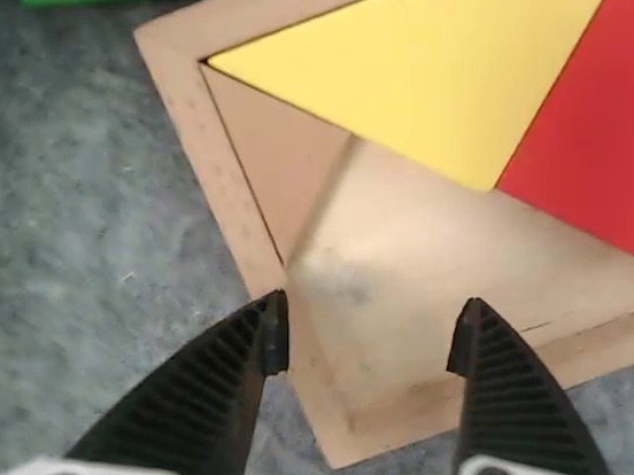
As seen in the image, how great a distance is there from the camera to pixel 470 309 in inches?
4.63

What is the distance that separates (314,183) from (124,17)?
55 millimetres

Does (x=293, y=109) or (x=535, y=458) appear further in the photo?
(x=293, y=109)

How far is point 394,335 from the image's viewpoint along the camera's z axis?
5.59 inches

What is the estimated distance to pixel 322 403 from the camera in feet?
0.46

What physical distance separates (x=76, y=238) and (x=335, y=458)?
0.09 m

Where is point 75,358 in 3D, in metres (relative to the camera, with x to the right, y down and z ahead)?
(-0.064, 0.032, 0.139)

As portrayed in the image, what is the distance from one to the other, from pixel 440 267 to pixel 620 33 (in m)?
0.07

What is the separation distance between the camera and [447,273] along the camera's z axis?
13.7 cm

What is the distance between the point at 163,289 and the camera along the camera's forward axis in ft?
0.44

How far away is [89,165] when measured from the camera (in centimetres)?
12.2

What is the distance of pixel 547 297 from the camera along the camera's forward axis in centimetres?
14.2

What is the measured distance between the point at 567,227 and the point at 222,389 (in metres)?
0.10

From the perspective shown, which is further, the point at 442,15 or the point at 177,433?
the point at 442,15

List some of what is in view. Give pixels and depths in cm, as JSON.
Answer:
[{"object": "red triangle", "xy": [604, 146], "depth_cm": 12.0}, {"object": "yellow triangle", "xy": [443, 65], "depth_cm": 11.7}, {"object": "square wooden tray", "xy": [217, 154], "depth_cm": 11.5}]

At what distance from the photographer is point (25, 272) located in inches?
5.10

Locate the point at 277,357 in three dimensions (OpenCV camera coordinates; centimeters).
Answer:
(-0.9, 2.6, 11.5)

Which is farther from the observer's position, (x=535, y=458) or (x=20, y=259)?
(x=20, y=259)
